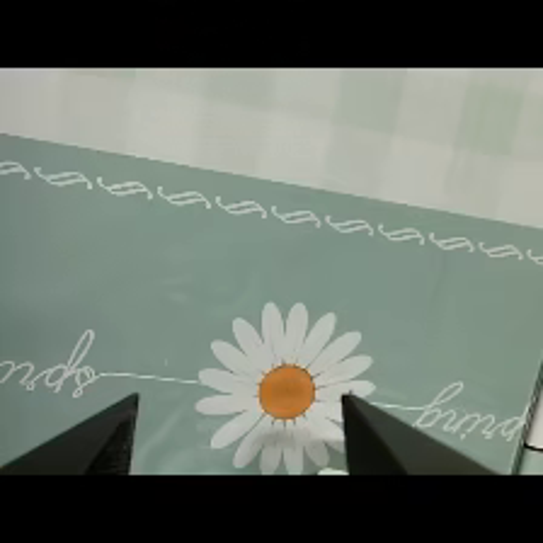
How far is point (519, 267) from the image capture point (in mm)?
381

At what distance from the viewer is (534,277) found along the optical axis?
38.4 centimetres

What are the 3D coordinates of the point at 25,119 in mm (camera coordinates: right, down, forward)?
(-119, -104, 316)

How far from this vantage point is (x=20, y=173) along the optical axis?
322mm

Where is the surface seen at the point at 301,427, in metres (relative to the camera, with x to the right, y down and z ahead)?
(0.045, 0.086, 0.380)

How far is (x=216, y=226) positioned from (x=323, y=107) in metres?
0.097

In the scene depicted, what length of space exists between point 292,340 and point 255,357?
2.7 centimetres

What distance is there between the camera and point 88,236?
33.5 centimetres

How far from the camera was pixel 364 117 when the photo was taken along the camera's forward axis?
0.345 meters

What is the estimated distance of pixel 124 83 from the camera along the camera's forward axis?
320 millimetres

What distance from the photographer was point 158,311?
351 mm

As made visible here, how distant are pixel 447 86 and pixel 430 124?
25 mm

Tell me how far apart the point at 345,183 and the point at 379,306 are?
3.35 inches

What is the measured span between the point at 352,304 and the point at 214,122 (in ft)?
0.479

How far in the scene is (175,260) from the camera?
34.6 cm

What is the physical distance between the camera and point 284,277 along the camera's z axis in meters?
0.359

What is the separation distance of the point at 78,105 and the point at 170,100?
5.3 centimetres

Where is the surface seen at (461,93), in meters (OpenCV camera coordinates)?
(0.142, -0.131, 0.351)

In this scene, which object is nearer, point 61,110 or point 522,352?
point 61,110
